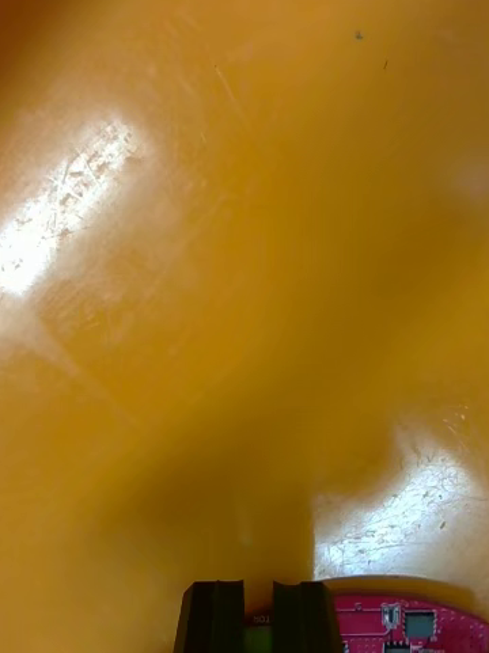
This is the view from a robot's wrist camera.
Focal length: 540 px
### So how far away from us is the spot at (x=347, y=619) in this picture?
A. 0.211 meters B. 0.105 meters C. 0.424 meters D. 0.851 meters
B

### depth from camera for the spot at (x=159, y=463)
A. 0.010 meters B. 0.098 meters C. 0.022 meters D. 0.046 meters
B

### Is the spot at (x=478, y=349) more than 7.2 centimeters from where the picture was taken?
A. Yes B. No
A

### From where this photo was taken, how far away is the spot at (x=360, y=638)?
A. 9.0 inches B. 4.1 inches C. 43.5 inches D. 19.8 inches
B

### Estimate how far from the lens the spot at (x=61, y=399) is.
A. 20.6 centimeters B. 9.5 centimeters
B

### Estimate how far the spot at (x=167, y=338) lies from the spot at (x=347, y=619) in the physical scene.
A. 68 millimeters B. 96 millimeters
A

